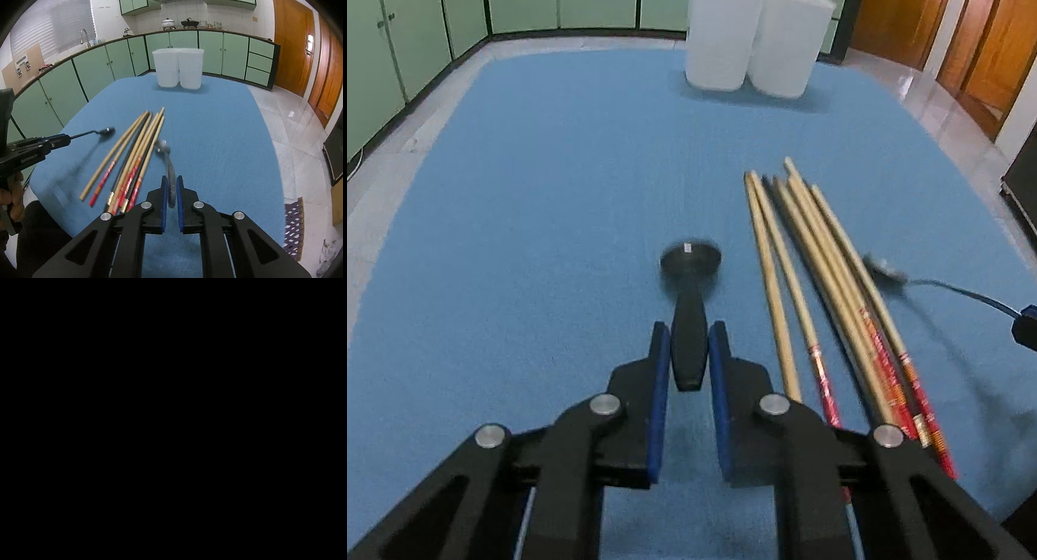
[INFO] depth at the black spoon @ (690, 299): 144 mm.
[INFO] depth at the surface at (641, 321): 204 mm.
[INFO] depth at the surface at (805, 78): 363 mm.
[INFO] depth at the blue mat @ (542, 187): 255 mm.
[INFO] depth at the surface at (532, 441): 72 mm.
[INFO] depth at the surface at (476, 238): 222 mm.
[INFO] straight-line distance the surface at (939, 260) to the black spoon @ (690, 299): 234 mm.
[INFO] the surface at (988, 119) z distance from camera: 1844 mm.
